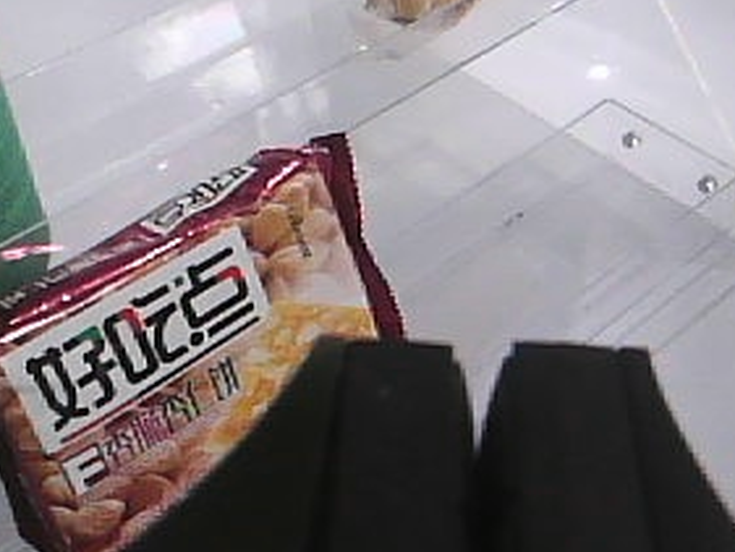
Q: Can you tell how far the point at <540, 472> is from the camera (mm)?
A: 94 mm
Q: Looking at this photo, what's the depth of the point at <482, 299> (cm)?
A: 54.2 cm
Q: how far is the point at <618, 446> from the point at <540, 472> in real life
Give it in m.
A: 0.008 m
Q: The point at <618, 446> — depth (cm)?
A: 9.8 cm
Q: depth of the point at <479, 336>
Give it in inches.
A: 20.8 in
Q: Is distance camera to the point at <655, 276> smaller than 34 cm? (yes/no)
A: No
